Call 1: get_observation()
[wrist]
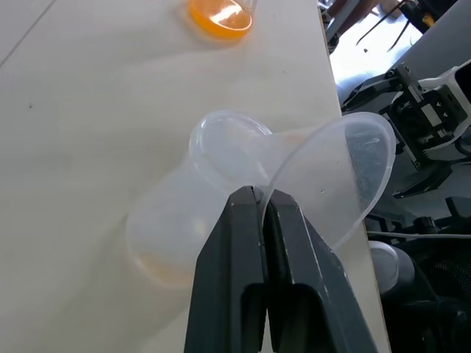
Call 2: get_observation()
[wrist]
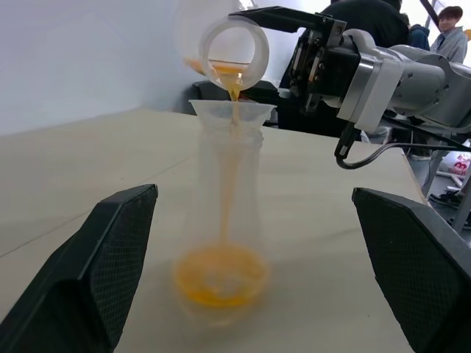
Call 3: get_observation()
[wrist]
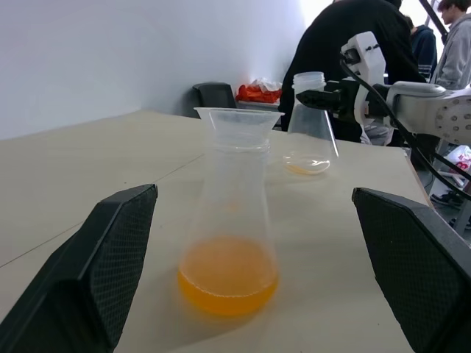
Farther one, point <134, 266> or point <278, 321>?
Point <278, 321>.
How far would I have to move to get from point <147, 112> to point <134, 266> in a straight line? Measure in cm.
Roughly 87.3 cm.
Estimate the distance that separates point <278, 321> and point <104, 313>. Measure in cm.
Roughly 18.4 cm.
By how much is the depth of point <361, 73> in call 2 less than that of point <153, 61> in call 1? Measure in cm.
10.6 cm.
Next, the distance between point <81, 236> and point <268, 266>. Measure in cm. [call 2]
Roughly 22.8 cm.
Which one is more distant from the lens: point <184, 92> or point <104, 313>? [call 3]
Point <184, 92>.
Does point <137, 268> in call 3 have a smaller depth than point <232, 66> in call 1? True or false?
True.
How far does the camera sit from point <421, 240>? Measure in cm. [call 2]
Roughly 6.7 cm.
